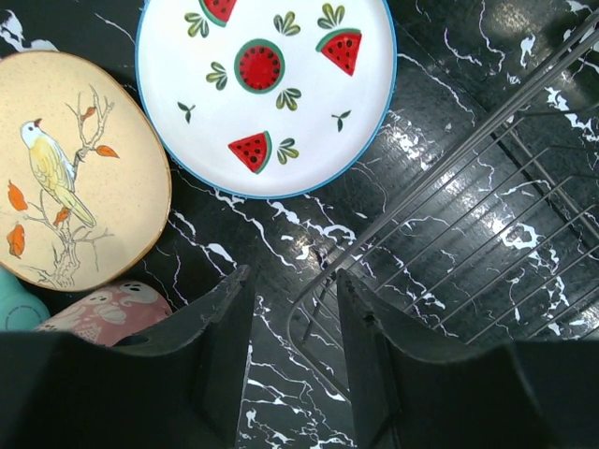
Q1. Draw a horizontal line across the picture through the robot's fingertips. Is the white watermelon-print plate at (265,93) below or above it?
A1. The white watermelon-print plate at (265,93) appears above the robot's fingertips in the picture.

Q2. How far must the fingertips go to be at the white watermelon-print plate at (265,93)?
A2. Right now, the white watermelon-print plate is 20 cm from the gripper tips.

